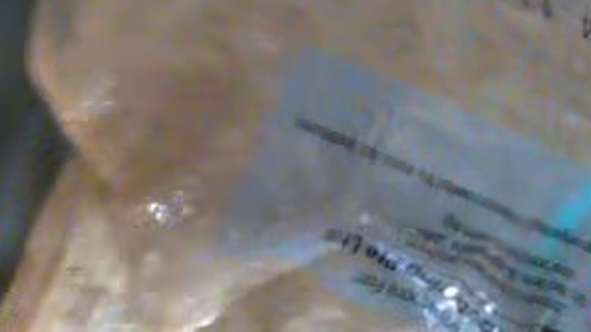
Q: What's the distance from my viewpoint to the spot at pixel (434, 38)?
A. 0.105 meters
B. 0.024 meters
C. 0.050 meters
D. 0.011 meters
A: A.
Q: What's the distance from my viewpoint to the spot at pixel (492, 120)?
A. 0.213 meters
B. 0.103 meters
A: B.
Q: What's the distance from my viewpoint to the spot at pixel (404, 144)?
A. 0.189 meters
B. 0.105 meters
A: B.
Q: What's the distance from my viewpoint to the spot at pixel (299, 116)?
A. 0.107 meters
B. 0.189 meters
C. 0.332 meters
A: A.
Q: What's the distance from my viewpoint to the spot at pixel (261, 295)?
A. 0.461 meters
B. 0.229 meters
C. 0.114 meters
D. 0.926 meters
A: C.
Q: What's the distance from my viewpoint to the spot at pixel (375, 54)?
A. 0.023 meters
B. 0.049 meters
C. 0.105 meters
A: C.
